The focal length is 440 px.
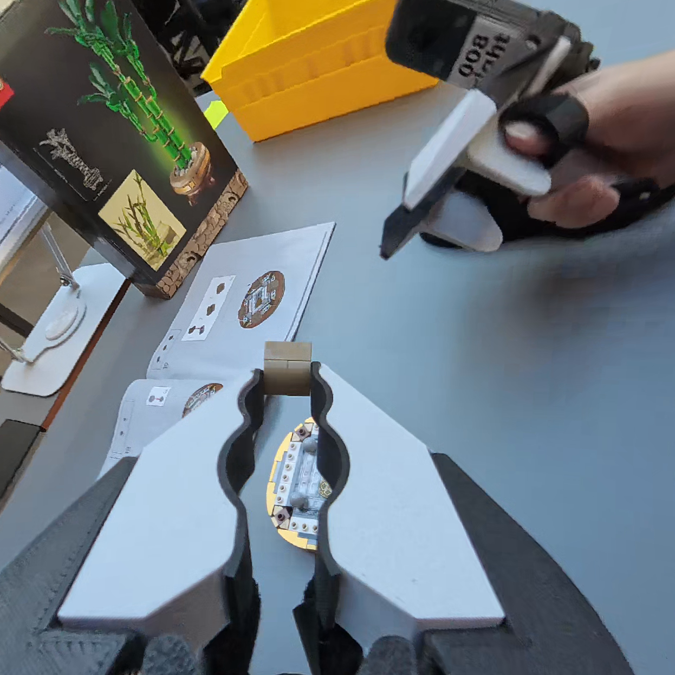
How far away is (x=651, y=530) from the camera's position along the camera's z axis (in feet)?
0.73

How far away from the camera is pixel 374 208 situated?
0.47 metres

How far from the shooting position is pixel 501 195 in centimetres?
32.9

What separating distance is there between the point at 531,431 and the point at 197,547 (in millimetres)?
250

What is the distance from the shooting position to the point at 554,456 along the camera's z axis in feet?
0.85

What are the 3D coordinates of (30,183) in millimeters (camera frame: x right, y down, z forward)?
(-308, -148, 434)

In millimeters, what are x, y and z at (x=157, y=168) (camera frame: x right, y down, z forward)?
(-200, -178, 496)

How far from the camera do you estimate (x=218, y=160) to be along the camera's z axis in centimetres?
56.2

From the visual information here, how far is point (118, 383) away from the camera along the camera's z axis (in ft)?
1.54

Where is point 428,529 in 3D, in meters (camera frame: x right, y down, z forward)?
(0.016, 0.035, 0.075)

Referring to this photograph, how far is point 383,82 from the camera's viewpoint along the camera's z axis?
1.837ft

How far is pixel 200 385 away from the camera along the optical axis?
1.277 feet

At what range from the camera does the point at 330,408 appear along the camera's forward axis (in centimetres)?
10.9
